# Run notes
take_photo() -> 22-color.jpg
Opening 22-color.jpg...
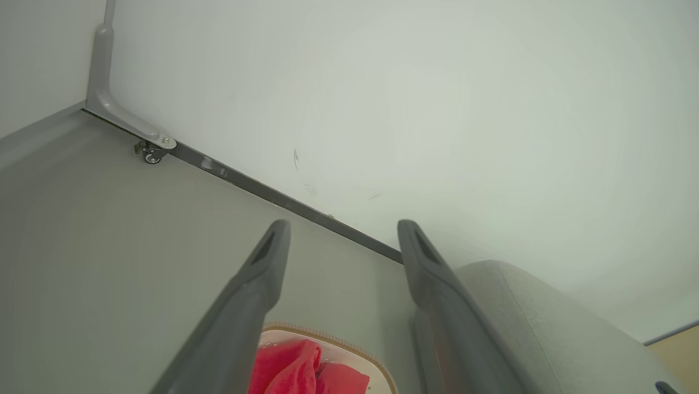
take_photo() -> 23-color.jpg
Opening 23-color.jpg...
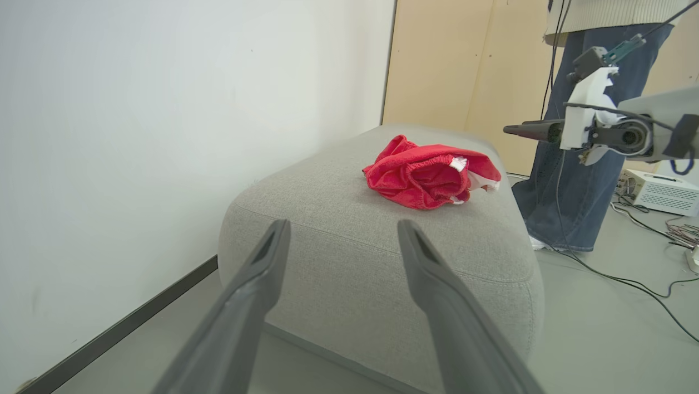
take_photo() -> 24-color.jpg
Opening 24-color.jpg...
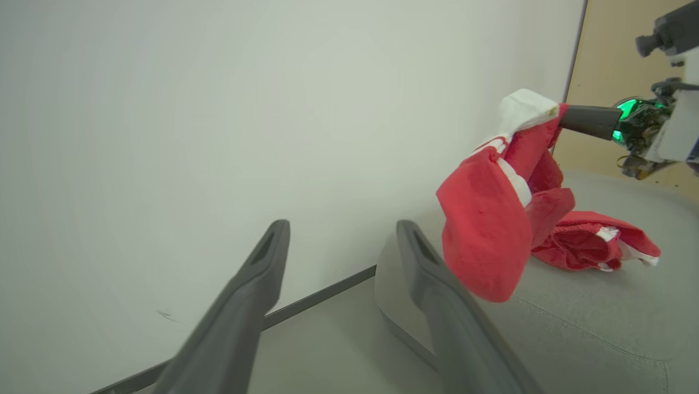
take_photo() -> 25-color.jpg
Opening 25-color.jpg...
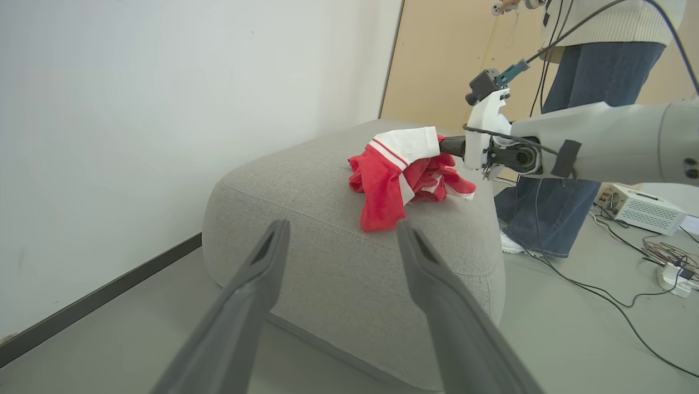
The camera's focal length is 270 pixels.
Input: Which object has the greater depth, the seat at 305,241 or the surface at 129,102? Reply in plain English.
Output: The surface at 129,102, by depth.
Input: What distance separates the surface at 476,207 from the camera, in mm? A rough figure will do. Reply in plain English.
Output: About 502 mm from the camera.
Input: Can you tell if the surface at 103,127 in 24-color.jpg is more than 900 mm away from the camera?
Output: Nope
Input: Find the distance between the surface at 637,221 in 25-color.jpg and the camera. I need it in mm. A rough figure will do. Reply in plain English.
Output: Around 1467 mm.
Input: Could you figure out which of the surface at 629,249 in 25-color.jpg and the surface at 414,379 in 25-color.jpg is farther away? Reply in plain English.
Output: Probably the surface at 629,249 in 25-color.jpg.
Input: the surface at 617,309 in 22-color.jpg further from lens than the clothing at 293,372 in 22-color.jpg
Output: Yep
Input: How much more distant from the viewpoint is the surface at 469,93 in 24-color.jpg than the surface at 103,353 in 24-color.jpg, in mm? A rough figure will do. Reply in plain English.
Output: Looks like 509 mm.
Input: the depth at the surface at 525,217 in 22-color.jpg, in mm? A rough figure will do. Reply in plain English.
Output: Close to 878 mm.
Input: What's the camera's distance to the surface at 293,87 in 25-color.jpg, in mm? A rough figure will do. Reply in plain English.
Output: Approximately 966 mm.
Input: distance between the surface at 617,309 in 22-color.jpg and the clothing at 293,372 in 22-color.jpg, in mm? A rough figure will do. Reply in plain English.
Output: approx 1625 mm
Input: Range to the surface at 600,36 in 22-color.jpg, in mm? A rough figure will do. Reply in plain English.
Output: Around 555 mm.
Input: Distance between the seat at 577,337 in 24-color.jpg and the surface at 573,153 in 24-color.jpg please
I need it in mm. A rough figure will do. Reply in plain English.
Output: roughly 1592 mm
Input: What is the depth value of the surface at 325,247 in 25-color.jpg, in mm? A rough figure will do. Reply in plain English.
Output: The depth is 431 mm.
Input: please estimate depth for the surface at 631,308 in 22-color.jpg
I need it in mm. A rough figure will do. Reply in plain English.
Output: 1243 mm, roughly.
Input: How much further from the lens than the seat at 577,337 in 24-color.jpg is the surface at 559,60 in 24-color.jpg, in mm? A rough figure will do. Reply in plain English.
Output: 1057 mm farther.
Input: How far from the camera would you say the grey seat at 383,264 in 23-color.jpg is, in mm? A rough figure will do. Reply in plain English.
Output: The grey seat at 383,264 in 23-color.jpg sits about 392 mm away.
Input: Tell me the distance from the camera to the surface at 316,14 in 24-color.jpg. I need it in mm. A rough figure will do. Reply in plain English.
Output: Estimated at 633 mm.
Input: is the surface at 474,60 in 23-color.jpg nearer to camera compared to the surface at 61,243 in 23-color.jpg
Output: Nope
